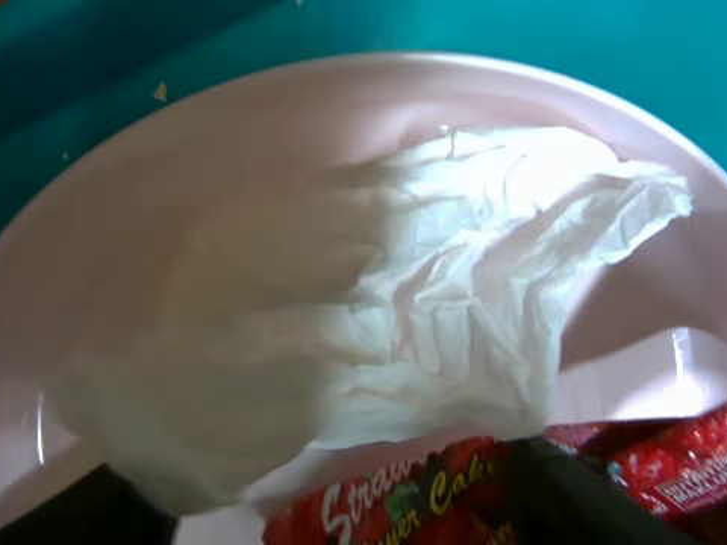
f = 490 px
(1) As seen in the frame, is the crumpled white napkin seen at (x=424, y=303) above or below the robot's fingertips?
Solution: above
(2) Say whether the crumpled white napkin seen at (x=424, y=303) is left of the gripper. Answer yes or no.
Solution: no
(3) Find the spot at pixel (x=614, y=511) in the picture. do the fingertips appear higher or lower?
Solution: higher
